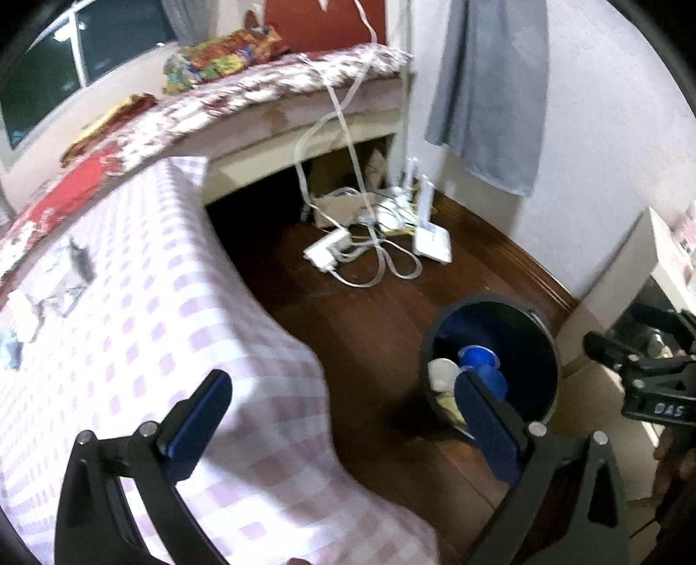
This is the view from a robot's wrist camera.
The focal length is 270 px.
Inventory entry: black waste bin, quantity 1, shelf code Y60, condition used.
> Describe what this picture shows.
A gripper's open fingers are seen in a room with a purple-and-white checked cloth, a dark wooden floor, a black bin, tangled white cables and a gray cloth hanging by the wall.
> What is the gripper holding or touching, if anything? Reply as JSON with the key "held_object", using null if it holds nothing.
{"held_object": null}
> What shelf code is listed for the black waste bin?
Y60
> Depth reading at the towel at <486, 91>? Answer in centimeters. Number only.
34.1
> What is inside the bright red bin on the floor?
The bin is black, not red; it holds some blue and whitish items.
